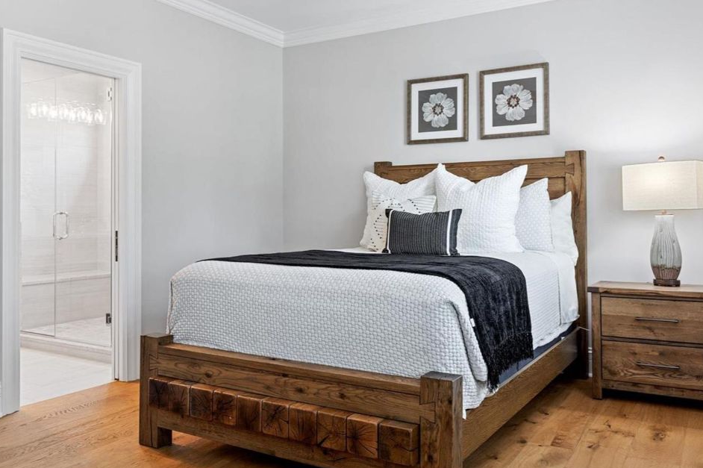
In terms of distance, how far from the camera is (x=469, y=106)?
4163 millimetres

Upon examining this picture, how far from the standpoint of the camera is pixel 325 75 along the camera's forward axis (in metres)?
4.83

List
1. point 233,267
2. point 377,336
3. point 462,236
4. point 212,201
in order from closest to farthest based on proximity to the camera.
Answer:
point 377,336
point 233,267
point 462,236
point 212,201

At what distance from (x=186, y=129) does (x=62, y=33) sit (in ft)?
3.26

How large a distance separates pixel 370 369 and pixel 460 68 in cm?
278

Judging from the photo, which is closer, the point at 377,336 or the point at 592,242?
the point at 377,336

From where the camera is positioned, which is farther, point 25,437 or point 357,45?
point 357,45

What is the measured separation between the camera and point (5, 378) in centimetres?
318

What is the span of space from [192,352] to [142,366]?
0.30 meters

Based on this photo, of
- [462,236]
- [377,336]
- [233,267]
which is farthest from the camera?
[462,236]

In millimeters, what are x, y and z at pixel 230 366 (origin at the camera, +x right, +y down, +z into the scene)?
(-492, 542, 2425)

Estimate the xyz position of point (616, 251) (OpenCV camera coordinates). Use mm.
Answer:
(1676, 109, 3586)

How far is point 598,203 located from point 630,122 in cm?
54

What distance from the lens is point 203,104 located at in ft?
14.1

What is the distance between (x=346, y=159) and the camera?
473 centimetres

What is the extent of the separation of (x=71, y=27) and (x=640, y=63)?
11.3ft

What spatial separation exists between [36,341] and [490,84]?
4.23m

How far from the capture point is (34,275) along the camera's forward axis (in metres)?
5.12

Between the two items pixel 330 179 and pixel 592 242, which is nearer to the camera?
pixel 592 242

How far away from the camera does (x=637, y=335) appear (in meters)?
3.05

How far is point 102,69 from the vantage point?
3.62 m

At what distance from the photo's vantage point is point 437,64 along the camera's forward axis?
4.29 m

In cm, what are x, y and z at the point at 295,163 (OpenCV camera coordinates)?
(-47, -61, 499)
